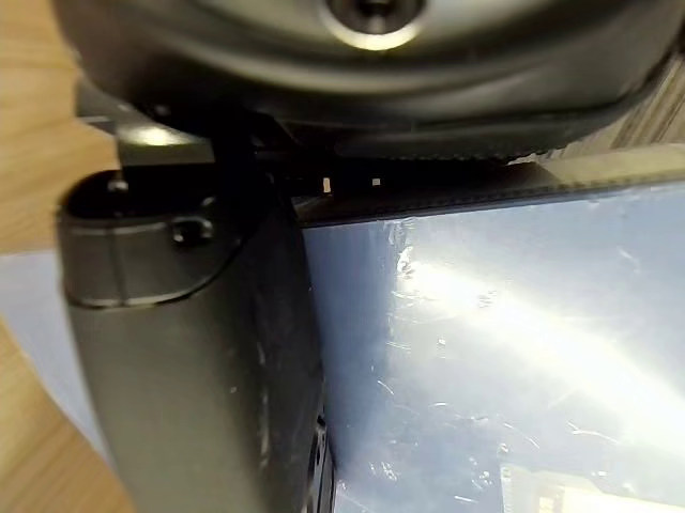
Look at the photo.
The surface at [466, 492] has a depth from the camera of 9.8 cm.
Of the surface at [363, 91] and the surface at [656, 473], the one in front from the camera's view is the surface at [363, 91].
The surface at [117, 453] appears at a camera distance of 5.2 cm.
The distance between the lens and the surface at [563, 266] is 6.4 cm.
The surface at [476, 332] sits 7.6 cm from the camera.
